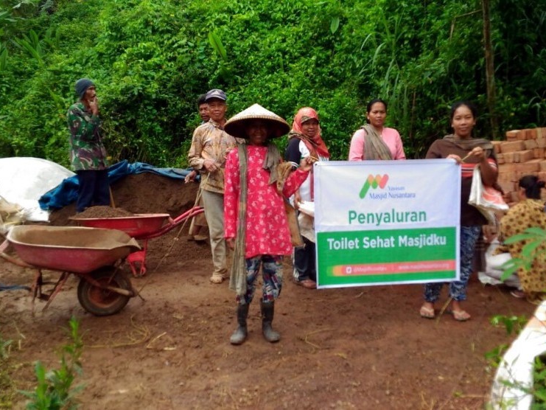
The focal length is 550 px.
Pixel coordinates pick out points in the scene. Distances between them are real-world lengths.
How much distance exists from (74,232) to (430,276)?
10.1 ft

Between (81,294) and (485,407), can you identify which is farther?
(81,294)

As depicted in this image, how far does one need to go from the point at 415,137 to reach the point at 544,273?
9.73 feet

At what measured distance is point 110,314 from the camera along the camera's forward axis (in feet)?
15.9

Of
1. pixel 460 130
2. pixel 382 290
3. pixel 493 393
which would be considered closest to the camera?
pixel 493 393

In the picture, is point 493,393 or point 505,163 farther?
point 505,163

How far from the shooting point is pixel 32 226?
4.77 m

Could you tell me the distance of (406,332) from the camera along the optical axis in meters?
4.44

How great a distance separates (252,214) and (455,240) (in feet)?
5.82

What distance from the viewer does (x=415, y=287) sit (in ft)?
18.9

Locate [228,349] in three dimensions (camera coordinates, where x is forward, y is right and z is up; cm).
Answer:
(416, -34, -109)

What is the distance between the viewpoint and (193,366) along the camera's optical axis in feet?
12.9

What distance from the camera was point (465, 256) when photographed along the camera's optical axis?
4627 millimetres

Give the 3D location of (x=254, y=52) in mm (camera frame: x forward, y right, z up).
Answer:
(10653, -354, 2927)

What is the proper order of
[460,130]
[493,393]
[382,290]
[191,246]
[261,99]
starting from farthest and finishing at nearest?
[261,99]
[191,246]
[382,290]
[460,130]
[493,393]

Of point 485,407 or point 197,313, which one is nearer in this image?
point 485,407

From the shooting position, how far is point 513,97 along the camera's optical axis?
6.85 m

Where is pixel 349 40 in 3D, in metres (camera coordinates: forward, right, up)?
(10.06, 1.40, 2.98)

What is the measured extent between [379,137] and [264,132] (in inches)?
57.3

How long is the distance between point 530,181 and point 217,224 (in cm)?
306

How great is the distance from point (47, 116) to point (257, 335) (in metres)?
7.51

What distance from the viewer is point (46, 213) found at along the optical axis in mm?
7363

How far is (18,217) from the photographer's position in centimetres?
726
